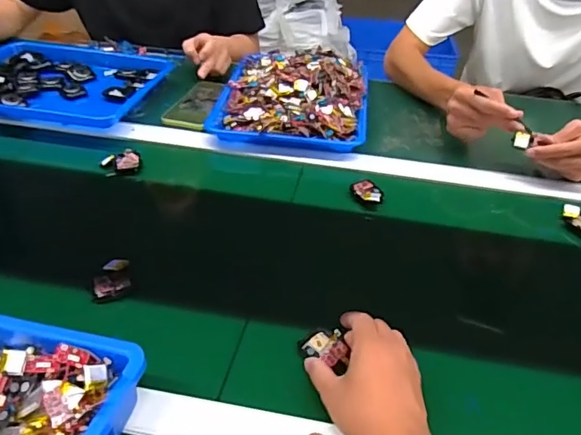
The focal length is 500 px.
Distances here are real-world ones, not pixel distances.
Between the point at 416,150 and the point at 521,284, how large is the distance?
18.50 inches

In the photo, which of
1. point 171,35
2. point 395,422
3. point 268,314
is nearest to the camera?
point 395,422

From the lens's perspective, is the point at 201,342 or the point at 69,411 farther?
the point at 201,342

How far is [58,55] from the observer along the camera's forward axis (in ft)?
3.10

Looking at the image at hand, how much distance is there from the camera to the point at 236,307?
142.5 centimetres

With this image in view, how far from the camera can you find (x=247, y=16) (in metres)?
1.07

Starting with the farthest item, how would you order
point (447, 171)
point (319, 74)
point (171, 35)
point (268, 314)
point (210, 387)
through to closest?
point (268, 314) → point (171, 35) → point (319, 74) → point (447, 171) → point (210, 387)

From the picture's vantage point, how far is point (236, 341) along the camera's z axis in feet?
1.66

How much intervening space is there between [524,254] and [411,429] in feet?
2.54

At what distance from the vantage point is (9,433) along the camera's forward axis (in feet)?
1.21

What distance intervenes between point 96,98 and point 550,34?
2.549 feet

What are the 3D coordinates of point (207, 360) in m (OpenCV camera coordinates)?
(-0.079, 0.137, 0.491)

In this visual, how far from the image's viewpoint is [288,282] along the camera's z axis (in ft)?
4.57

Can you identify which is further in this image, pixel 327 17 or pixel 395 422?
pixel 327 17

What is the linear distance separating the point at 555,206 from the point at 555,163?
6.3 cm

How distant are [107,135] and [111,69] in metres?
0.20

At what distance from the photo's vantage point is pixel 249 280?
139.6cm

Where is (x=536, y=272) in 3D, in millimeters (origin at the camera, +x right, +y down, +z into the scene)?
(520, 115, 1035)

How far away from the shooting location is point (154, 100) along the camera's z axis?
859 millimetres

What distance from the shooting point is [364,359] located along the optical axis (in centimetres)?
41.0

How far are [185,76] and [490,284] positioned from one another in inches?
29.39

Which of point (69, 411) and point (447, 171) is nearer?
point (69, 411)

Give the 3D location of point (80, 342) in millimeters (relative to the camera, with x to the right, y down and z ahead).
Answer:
(-170, 101, 421)
